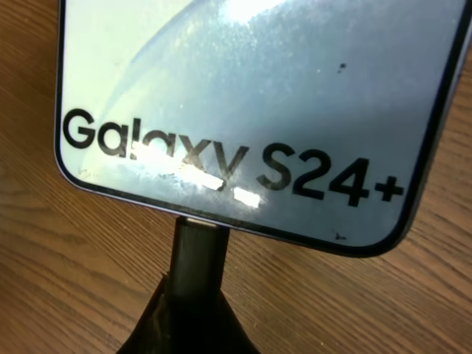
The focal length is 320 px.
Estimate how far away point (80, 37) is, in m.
0.066
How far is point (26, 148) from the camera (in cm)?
30.4
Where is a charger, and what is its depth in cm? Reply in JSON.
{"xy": [201, 250], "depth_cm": 7.1}
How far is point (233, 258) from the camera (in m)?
0.227
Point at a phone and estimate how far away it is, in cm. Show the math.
Position in the image: (260, 88)
Edge pixels: (54, 128), (442, 128)
Size in the image = 442 - 54 = 388 px
Actual size ≈ 7.5 cm
Distance = focal length × actual size / size in the image = 320 × 7.5 / 388 = 6.2 cm
